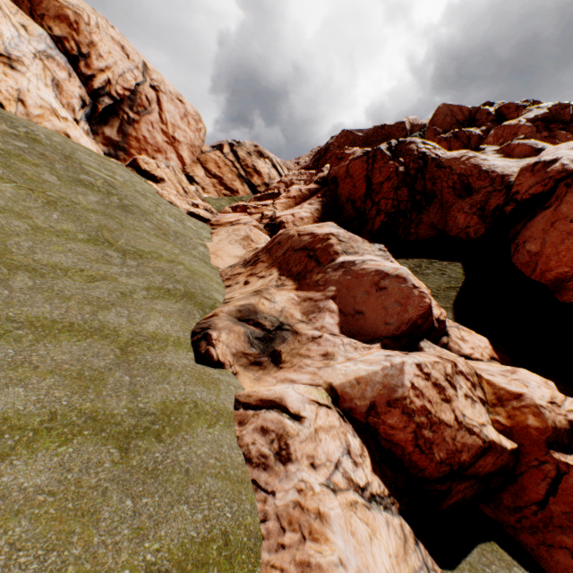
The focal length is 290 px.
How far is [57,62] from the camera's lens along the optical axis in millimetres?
29797

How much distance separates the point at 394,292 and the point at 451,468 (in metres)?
6.08

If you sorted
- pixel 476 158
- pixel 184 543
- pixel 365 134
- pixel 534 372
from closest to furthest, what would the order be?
pixel 184 543 → pixel 534 372 → pixel 476 158 → pixel 365 134

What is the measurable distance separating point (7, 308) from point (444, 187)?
34547 millimetres

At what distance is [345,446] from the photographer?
311 inches

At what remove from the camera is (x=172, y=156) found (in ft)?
153

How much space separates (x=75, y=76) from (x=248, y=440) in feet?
139

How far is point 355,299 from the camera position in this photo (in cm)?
1241

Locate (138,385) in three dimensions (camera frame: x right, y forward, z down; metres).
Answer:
(-3.94, 7.62, 2.63)

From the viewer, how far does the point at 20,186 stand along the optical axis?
13359 mm

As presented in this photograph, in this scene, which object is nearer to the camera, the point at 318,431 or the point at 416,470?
the point at 318,431

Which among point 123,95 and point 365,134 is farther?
point 365,134

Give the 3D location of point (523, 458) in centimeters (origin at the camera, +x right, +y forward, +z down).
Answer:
(822, 995, 598)

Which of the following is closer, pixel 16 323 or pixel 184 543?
pixel 184 543

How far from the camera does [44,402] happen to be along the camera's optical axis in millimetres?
6328

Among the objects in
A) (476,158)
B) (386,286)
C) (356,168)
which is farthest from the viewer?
(356,168)

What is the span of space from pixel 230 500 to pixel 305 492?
1639mm

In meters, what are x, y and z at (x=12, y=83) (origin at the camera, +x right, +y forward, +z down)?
(-22.20, 23.25, -16.46)

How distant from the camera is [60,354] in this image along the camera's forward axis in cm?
747

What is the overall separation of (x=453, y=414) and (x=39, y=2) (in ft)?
159

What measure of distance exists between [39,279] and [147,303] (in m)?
3.27

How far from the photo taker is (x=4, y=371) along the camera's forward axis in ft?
21.4

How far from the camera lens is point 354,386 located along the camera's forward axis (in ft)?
29.7
